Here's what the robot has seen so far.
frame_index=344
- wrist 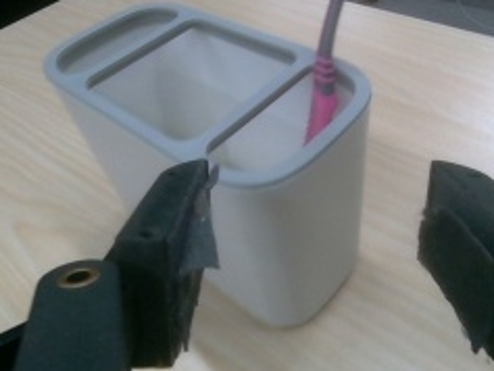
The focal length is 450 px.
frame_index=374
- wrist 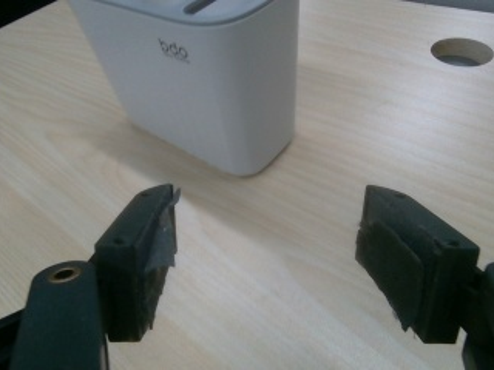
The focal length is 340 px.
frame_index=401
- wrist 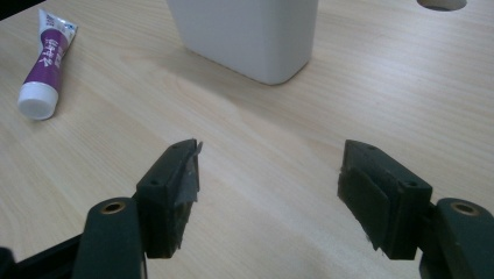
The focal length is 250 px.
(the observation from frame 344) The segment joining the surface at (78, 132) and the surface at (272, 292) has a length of 9 in.
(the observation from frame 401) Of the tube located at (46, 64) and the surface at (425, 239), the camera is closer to the surface at (425, 239).
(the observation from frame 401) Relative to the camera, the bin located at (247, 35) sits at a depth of 8 in.
